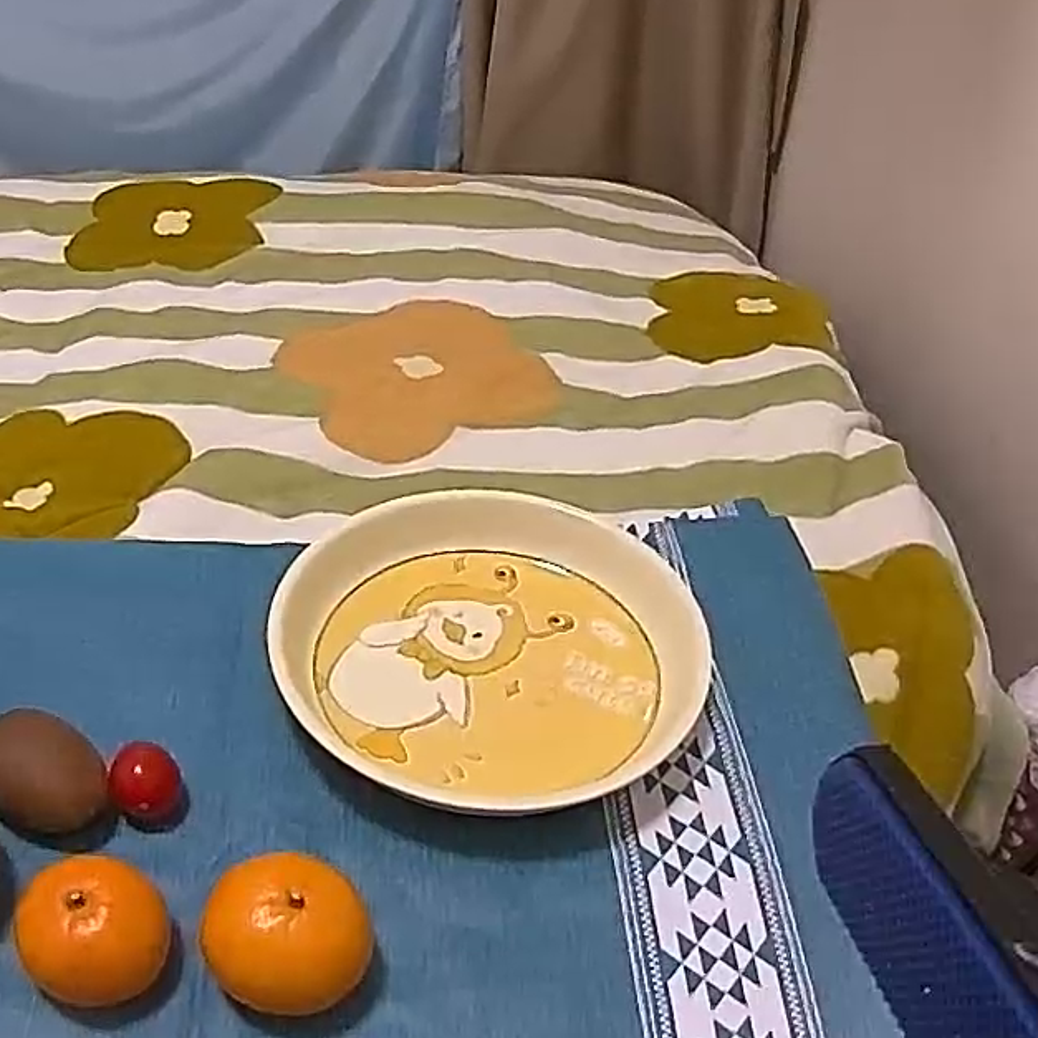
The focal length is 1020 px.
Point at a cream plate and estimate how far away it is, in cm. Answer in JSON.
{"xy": [492, 654], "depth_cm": 47.4}
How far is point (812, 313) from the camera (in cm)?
111.3
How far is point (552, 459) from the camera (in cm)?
92.5
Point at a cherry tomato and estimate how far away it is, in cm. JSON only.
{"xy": [143, 773], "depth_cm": 39.0}
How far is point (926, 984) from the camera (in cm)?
8.1
